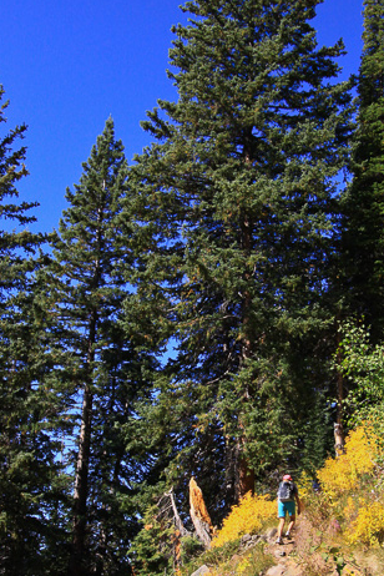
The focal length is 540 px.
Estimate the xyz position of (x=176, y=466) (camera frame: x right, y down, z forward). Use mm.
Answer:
(-436, 4998, 14776)

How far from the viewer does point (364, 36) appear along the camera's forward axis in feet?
79.6

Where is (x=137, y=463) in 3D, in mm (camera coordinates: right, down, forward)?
(-2234, 7243, 21989)

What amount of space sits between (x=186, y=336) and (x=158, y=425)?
2954 mm

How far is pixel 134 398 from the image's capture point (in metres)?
22.1

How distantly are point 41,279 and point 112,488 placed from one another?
8.28 m

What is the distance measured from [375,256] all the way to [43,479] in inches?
534

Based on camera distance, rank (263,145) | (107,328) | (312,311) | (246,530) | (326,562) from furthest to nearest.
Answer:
(107,328), (263,145), (312,311), (246,530), (326,562)

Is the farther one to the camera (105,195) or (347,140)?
(105,195)

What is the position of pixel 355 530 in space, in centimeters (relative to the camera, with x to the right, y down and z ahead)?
(261, 387, 816)

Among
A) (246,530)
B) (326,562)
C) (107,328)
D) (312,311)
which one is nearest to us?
(326,562)

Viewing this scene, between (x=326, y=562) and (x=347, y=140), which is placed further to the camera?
(x=347, y=140)

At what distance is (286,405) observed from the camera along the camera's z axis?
14.2m

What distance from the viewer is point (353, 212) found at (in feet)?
60.6

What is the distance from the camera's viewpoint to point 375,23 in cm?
2428

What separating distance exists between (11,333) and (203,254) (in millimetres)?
6998

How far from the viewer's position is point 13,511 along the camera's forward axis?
55.4ft

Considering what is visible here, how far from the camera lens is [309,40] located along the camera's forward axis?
18220 millimetres

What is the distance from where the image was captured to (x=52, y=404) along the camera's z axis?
1927 cm

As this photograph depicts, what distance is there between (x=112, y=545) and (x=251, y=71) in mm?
18101

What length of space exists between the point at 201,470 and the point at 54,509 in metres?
6.93

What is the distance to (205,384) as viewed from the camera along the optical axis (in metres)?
16.1

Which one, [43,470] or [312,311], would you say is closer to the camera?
[312,311]
